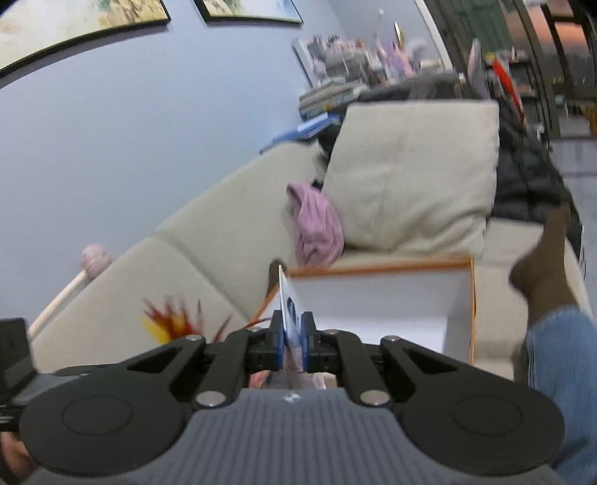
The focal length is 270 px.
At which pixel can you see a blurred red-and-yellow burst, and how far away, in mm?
(169,321), 479 mm

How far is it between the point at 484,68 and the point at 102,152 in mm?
1839

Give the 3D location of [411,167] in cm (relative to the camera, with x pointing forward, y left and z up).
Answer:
(55.6, -25.8, 18.2)

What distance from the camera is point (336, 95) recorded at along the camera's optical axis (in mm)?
1129

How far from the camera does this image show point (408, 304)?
39.5cm

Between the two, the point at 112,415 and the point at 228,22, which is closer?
the point at 112,415

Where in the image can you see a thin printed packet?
[287, 306]

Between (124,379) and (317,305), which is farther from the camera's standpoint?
(317,305)

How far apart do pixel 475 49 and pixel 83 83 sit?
5.750ft

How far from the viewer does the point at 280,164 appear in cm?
81.5

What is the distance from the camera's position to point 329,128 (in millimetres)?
824

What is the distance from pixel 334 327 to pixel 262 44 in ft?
4.171

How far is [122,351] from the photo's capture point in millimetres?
410

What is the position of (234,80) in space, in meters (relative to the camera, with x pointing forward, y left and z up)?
(0.942, 0.234, 0.674)

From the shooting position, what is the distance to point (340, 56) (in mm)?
1270

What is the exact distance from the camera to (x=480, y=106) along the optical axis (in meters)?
0.506

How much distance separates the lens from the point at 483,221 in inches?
18.53

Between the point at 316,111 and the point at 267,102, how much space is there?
0.252 m

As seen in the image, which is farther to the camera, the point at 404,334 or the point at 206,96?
the point at 206,96
